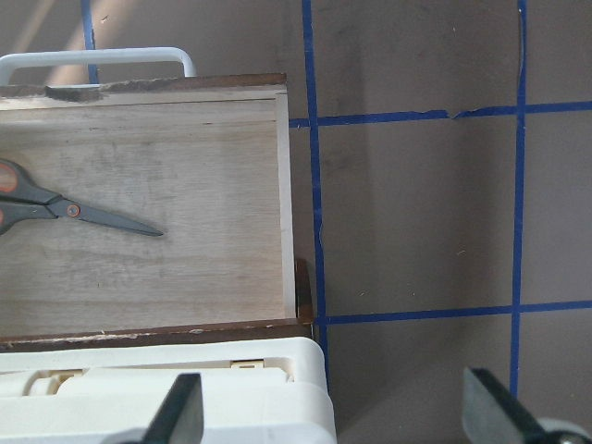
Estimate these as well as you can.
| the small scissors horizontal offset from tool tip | 252 mm left |
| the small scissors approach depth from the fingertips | 217 mm |
